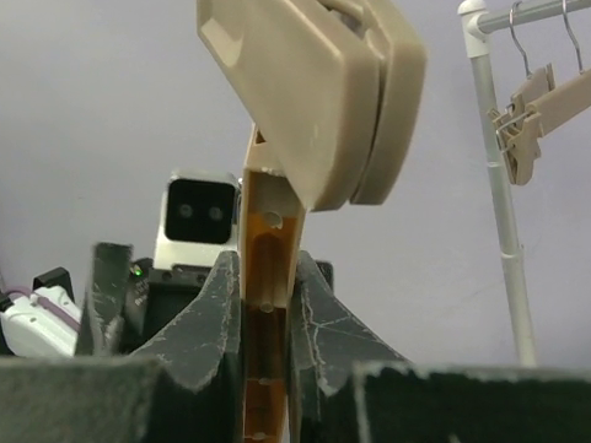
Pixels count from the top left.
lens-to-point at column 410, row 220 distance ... 798 mm
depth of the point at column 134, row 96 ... 726 mm
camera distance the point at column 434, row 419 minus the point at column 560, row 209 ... -776 mm
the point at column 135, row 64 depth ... 715 mm
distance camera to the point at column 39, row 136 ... 733 mm
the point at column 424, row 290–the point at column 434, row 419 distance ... 822 mm
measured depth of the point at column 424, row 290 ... 828 mm
